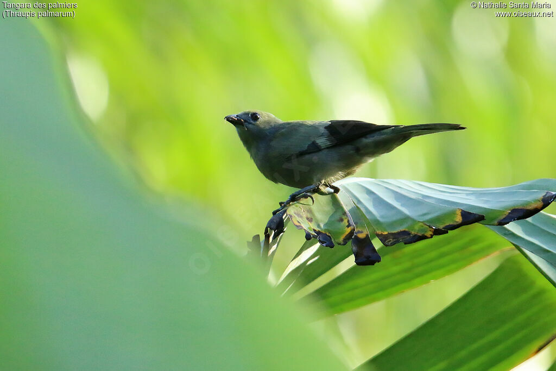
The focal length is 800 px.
the bird, width
A. 0.02 metres
B. 0.05 metres
C. 0.01 metres
=> B
